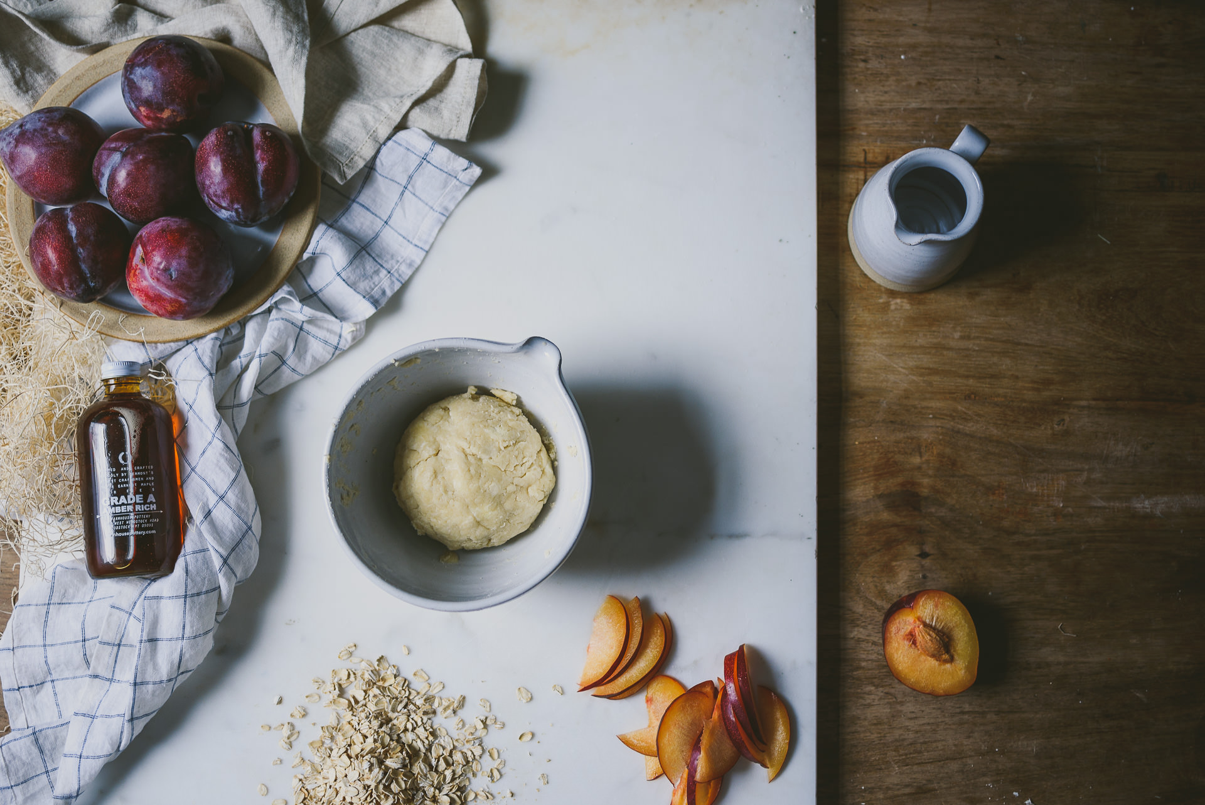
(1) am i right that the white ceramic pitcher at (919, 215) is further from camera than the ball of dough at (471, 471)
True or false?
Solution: true
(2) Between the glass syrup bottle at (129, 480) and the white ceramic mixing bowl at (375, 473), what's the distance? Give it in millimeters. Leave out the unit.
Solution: 148
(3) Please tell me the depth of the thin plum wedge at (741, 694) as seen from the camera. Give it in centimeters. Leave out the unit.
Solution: 53.2
